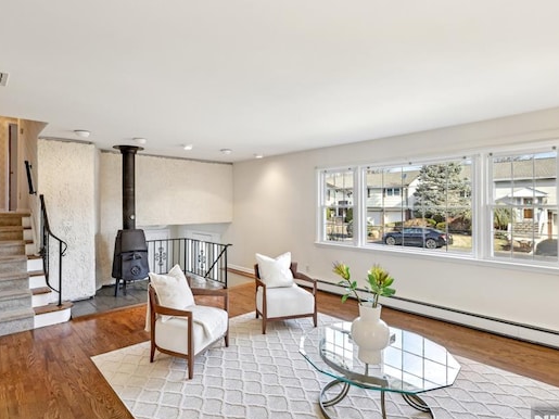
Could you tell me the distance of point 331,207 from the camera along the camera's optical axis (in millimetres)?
5677

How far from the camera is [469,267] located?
4143 millimetres

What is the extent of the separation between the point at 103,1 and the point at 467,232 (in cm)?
450

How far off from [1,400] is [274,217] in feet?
15.8

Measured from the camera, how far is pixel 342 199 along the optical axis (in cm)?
553

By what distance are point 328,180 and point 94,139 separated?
155 inches

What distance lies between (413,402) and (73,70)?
11.8 feet

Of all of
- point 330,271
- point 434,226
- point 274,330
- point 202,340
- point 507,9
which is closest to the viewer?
point 507,9

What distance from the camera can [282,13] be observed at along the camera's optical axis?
5.38ft

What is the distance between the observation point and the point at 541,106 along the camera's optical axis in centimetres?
350

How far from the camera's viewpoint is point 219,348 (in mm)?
3292

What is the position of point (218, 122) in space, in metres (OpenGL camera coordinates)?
(-0.75, 1.07, -3.74)

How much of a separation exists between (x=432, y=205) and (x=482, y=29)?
2983mm

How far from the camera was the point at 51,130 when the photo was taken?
13.0ft

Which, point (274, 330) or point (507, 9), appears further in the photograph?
point (274, 330)

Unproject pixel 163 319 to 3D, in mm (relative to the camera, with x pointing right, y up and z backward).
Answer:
(-1133, -1065, -2947)

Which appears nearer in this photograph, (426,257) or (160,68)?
(160,68)

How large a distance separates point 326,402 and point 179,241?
21.1ft

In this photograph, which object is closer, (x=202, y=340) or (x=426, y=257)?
(x=202, y=340)

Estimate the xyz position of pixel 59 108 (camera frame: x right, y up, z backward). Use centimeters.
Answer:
(-230, 106, -304)

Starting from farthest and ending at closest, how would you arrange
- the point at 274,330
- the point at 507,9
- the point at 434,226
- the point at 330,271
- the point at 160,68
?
the point at 330,271, the point at 434,226, the point at 274,330, the point at 160,68, the point at 507,9

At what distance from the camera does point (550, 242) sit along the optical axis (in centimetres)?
370

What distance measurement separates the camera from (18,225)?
4.78 metres
